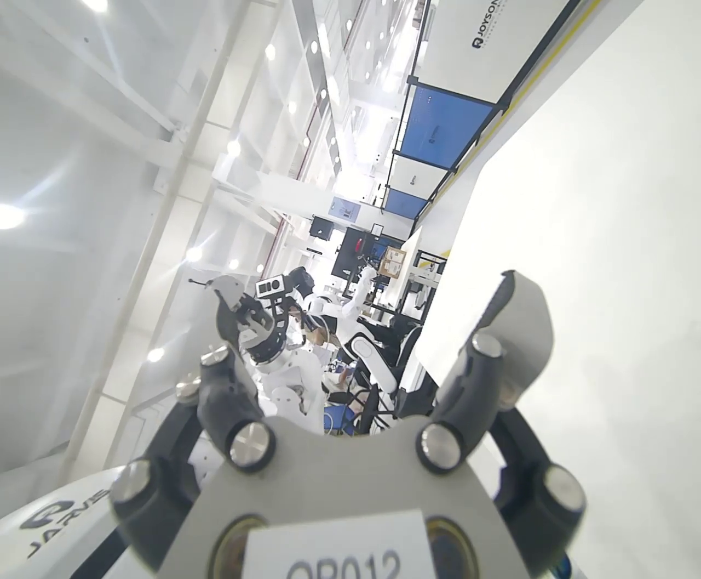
1. How far is the spot at x=402, y=325 from me, looking through this camera, in m? No need to be exact. Digits only.
2.8
2. Say the depth of the spot at x=124, y=148. (Unit: m) No need to be exact. Digits only.
3.8
3. How much distance separates the camera from the spot at x=278, y=75, in m? No need to be exact. Digits only.
5.5
4. The spot at x=354, y=60 is how far from the camera, in m? No need to be exact. Digits only.
5.9
5. From the camera's point of view, is the spot at x=644, y=364 or the spot at x=78, y=457 farther away?
spot at x=78, y=457
6. Find the depth of the spot at x=231, y=92. (Unit: m) No need to be exact. Digits only.
4.8
7. How far do you reckon the spot at x=644, y=364 is from the spot at x=402, y=325, in m? No need to be exact. Digits only.
2.6
8. I need the actual distance from the spot at x=124, y=148 to the spot at x=78, y=457, not the on-screen one. (Unit: m) No need to be exact. Digits only.
5.9
